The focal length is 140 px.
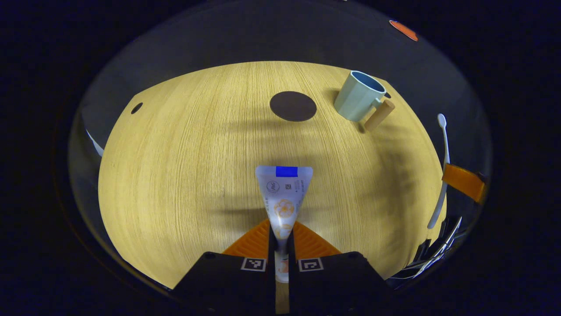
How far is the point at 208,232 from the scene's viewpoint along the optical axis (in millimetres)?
167

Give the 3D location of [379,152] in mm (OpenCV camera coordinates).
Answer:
(207, -18, 238)

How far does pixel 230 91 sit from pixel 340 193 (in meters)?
0.327

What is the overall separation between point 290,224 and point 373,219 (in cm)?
18.8

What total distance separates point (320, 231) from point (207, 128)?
0.903 ft

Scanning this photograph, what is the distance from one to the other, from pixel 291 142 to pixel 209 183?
15.4cm

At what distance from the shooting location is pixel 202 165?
205 millimetres

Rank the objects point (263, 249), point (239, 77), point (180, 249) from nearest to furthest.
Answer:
1. point (263, 249)
2. point (180, 249)
3. point (239, 77)

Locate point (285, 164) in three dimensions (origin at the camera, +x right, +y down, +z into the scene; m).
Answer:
(0.009, 0.007, 0.217)

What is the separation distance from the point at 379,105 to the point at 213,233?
1.232 feet

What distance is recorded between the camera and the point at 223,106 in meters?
0.253

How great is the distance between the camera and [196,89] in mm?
281

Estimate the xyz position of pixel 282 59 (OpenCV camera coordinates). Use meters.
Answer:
(0.007, -0.391, 0.363)

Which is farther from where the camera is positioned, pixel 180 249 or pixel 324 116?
pixel 324 116

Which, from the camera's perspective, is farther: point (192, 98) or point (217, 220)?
point (192, 98)

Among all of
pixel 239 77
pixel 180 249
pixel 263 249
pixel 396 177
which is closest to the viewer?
pixel 263 249

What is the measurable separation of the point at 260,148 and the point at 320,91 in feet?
0.765

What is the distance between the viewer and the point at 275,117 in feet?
0.828

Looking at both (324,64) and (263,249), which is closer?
(263,249)

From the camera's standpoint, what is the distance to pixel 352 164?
22.4 centimetres

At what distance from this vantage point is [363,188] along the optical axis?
0.683 feet

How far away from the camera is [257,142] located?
22.7cm

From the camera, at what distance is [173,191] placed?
183mm
